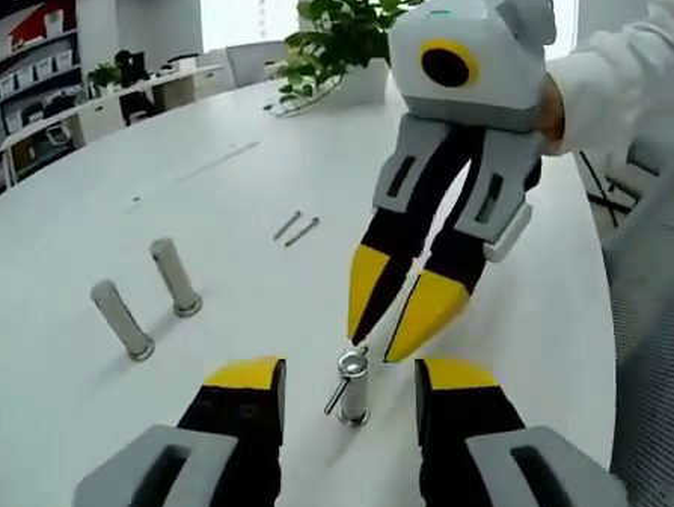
Is the potted plant at [347, 27] nearer to the camera than the spot at pixel [192, 353], or the other way round?
1: the spot at pixel [192, 353]
2: the potted plant at [347, 27]
Answer: 1
Depth-wise, which is further back, the spot at pixel [403, 477] or the spot at pixel [199, 91]?
1: the spot at pixel [403, 477]
2: the spot at pixel [199, 91]
Answer: 2
Roughly how far is the spot at pixel [254, 234] from the potted plant at [347, 27] in the actual scene?
1: 662 millimeters
2: 1199 millimeters
Answer: 1
Compare the spot at pixel [254, 234] with the spot at pixel [514, 49]: which one is closer to the camera?
1: the spot at pixel [254, 234]
2: the spot at pixel [514, 49]
Answer: 2
Next: the spot at pixel [510, 270] or the spot at pixel [251, 5], which is closer to the camera?
1: the spot at pixel [510, 270]
2: the spot at pixel [251, 5]
Answer: 1
Estimate the real-world distance between the spot at pixel [199, 91] and the spot at pixel [251, 5].
1: 1227 millimeters
2: 2568 millimeters
Answer: 1
How far does the spot at pixel [514, 49] sit from the spot at pixel [403, 477]?
1: 751 millimeters
2: 217 millimeters
3: 117 millimeters
4: 404 millimeters
Answer: 2
